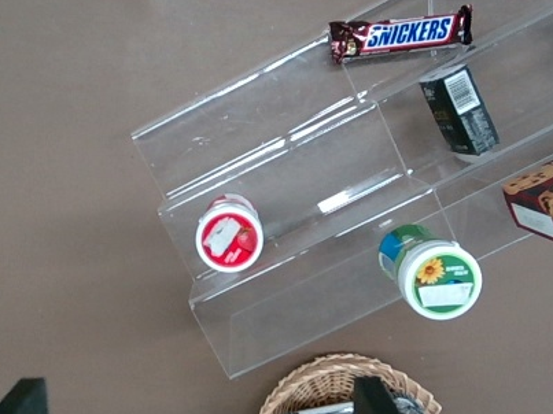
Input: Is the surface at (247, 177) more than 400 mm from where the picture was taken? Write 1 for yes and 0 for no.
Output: 1
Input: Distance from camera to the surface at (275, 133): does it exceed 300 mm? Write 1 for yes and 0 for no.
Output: 1
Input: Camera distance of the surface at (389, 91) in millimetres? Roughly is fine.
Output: 560
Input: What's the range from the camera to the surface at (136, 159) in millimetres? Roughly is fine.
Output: 565
